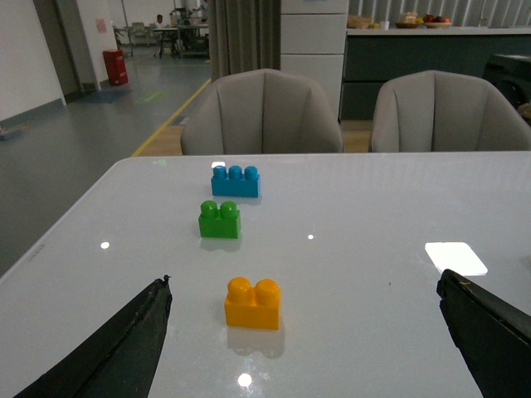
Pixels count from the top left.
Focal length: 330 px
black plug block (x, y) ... not in view
